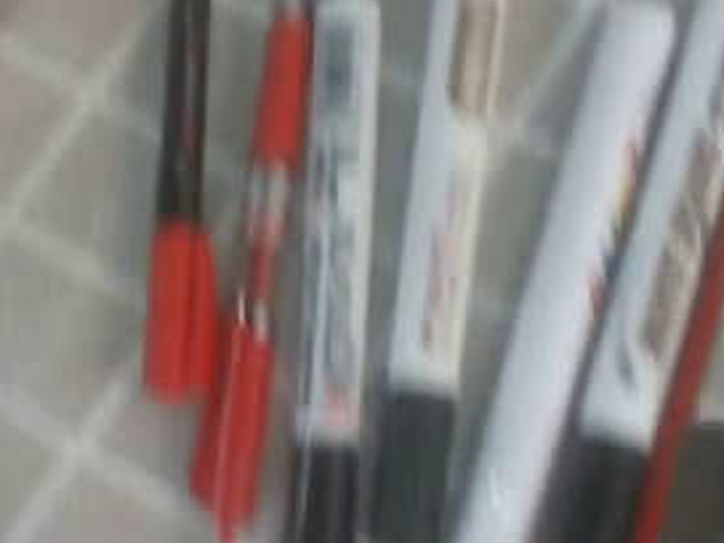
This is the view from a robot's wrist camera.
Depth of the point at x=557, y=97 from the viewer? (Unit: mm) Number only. 382
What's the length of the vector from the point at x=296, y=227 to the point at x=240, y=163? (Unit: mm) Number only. 23
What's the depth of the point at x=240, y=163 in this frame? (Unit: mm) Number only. 387
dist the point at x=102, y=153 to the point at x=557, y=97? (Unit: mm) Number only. 109
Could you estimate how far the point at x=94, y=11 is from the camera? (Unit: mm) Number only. 402
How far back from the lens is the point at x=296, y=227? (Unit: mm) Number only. 377
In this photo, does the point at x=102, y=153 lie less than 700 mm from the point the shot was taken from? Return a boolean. True
